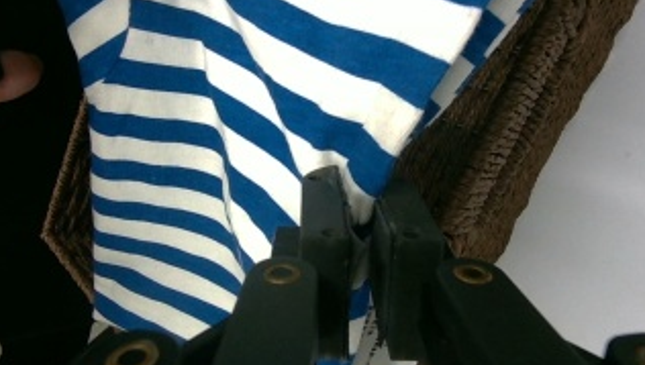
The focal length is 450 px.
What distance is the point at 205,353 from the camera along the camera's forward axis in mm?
64

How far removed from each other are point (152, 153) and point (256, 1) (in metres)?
0.07

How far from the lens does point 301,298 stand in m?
0.07

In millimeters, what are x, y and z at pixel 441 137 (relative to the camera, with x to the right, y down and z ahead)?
(44, -17, 164)

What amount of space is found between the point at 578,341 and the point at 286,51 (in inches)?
8.82

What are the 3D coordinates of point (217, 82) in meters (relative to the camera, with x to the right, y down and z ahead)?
(-0.032, -0.031, 0.134)

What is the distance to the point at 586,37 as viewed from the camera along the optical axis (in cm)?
19.1

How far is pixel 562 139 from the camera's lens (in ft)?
0.80

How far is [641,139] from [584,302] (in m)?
0.09

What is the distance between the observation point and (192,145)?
0.15 meters

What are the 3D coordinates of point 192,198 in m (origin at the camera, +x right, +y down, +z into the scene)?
(-0.048, 0.006, 0.165)

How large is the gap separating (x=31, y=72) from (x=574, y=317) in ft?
0.90

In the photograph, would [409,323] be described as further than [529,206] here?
No

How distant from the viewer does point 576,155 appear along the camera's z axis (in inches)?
9.46

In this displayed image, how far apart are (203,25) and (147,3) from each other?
28mm

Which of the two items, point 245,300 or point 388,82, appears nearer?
point 245,300

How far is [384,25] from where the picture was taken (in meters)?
0.09

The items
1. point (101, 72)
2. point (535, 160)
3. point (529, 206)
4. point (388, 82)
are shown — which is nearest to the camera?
point (388, 82)

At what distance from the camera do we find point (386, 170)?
0.09m

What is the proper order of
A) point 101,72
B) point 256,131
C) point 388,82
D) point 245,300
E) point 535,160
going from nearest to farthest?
point 245,300 < point 388,82 < point 256,131 < point 101,72 < point 535,160

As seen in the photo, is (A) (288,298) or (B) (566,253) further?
(B) (566,253)

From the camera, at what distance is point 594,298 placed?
232mm

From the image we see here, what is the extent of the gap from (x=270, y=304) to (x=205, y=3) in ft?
0.35
